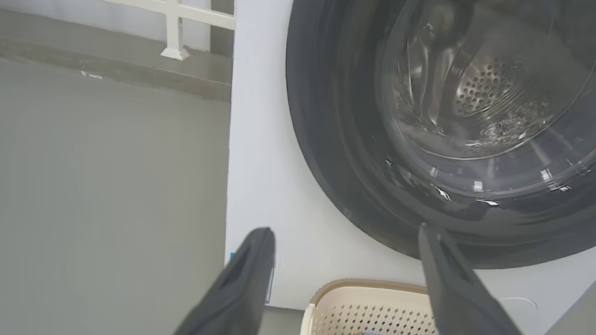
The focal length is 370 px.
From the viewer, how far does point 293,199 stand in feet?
1.526

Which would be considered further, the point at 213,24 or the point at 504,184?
the point at 213,24

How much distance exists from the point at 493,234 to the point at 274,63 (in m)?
0.314

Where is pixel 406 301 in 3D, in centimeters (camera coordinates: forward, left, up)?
(49.8, -15.2, -18.9)

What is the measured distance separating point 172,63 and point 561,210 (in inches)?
33.55

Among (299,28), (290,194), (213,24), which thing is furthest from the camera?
(213,24)

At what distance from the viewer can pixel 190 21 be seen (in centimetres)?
92.5

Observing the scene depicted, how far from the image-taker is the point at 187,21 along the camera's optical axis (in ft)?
3.046

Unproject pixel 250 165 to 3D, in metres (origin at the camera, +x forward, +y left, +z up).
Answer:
(0.437, 0.054, 0.002)

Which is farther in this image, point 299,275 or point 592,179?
point 299,275

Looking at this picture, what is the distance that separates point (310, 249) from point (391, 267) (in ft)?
0.390

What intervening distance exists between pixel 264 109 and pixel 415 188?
0.188m

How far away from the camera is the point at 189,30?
37.10 inches

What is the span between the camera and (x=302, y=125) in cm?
35.5

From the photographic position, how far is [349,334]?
52.0 centimetres

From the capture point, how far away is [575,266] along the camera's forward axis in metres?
0.444

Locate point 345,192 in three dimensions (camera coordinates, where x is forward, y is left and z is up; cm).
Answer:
(39.4, -5.1, -2.8)

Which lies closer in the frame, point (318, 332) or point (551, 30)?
point (551, 30)

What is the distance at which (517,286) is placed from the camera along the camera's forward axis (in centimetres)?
47.8

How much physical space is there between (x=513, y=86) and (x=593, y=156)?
0.402 ft

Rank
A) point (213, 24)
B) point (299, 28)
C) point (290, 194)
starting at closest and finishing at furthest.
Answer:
point (299, 28)
point (290, 194)
point (213, 24)

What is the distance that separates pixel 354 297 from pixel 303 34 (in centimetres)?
36.2

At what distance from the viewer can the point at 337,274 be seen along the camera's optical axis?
1.710ft
